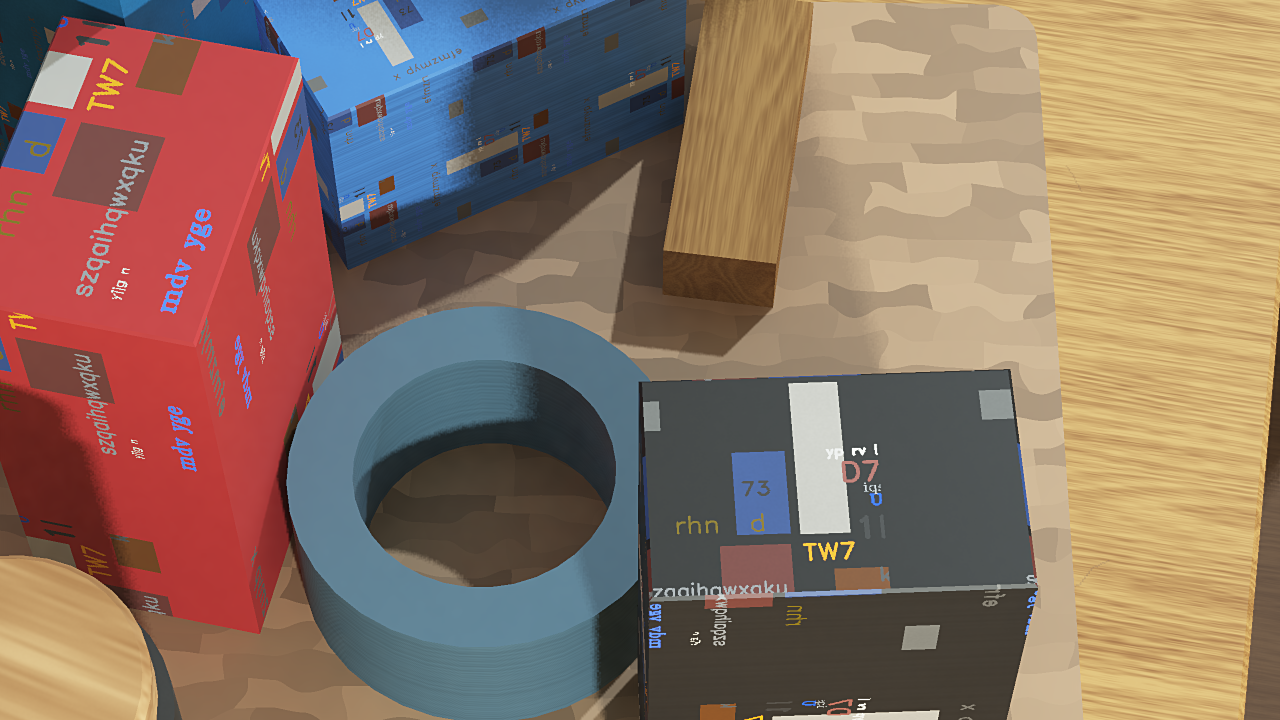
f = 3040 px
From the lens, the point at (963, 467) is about 74.4 centimeters away.
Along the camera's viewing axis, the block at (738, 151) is 96.5 centimeters out.
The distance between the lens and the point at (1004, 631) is 74.6 centimeters.
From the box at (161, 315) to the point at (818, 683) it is 19.1 centimeters.
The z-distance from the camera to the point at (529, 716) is 88.5 centimeters.
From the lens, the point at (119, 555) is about 87.6 centimeters away.
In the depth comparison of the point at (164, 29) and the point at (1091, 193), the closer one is the point at (164, 29).
